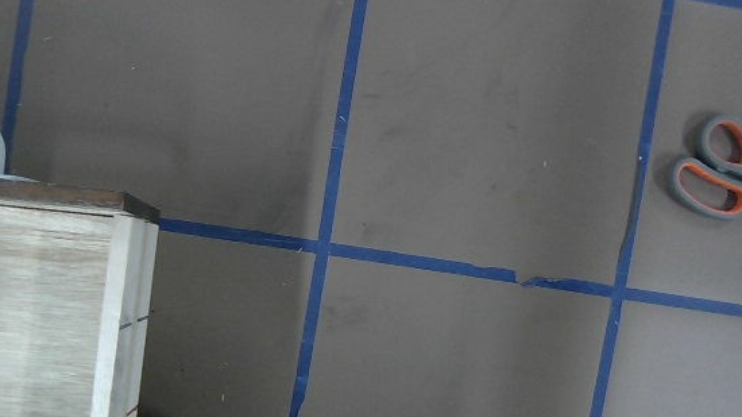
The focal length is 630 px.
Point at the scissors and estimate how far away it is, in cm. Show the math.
Location: (739, 173)
Edge pixels: (720, 115), (720, 217)
Apparent span = 217 - 115 = 102 px
Real span ≈ 7.9 cm
Distance from the camera = focal length · real span / apparent span = 630 · 7.9 / 102 = 48.8 cm
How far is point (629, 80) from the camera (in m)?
0.487
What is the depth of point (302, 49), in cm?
47.1
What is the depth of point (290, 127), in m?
0.474
